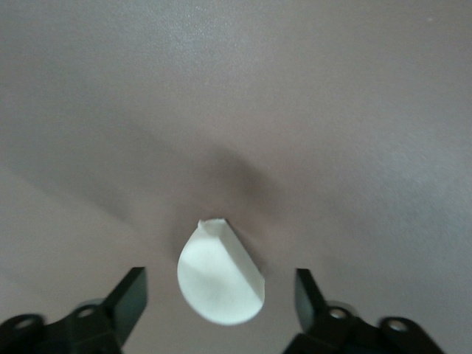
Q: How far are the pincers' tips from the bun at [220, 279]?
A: 0.5 cm
